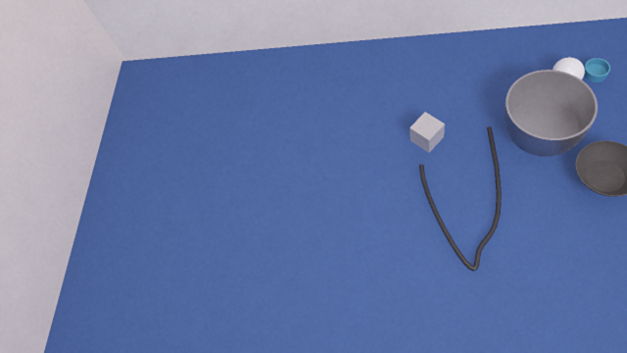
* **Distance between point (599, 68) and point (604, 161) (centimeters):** 15.9 cm
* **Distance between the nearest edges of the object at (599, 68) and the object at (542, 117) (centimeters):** 5.2 cm
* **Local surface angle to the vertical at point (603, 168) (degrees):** 90 degrees
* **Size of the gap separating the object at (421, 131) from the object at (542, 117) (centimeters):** 8.2 cm
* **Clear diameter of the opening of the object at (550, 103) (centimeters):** 10.9 cm
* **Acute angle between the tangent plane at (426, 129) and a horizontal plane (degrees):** 0 degrees
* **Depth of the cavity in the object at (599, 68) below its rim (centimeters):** 1.1 cm
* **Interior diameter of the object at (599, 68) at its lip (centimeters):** 3.1 cm
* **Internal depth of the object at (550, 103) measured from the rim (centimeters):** 5.5 cm
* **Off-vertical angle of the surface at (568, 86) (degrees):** 4 degrees
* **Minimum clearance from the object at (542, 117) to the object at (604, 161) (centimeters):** 1.0 cm
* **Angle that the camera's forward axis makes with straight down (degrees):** 30 degrees
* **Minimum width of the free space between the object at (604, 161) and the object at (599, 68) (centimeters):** 11.6 cm
